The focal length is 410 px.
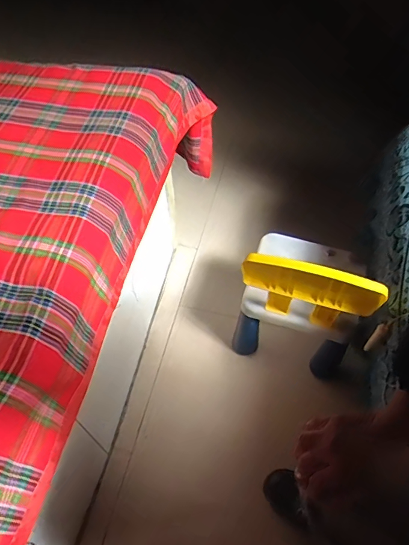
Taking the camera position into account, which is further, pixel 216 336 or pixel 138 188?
pixel 216 336

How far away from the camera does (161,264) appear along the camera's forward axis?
1.238 meters

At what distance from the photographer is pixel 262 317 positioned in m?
0.898

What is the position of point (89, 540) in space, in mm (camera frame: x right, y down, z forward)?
(-233, 543, 833)

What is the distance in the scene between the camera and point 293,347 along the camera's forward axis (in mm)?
1053

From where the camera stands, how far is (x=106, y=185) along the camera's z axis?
661 millimetres

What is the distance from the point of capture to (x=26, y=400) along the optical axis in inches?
18.56

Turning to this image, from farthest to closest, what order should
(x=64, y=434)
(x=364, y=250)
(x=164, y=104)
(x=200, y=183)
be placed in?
(x=200, y=183), (x=364, y=250), (x=164, y=104), (x=64, y=434)

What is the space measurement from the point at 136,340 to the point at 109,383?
0.133 metres

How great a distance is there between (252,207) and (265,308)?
0.416 metres

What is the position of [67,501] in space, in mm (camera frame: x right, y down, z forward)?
(-279, 465, 835)

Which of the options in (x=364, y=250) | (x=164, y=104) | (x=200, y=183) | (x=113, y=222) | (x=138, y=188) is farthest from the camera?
(x=200, y=183)

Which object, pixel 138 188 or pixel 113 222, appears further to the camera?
pixel 138 188

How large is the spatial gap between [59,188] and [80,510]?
0.652m

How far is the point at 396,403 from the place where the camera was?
0.428m

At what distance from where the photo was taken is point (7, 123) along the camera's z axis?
0.758m

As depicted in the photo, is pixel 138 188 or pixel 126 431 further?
pixel 126 431

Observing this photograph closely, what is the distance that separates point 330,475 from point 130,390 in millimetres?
663

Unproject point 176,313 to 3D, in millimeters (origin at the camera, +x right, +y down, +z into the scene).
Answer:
(-78, 115, 1147)

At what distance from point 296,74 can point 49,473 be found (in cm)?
104.8

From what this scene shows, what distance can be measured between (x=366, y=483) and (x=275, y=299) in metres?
0.487

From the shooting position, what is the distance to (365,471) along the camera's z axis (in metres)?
0.433

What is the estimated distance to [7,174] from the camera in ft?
2.194
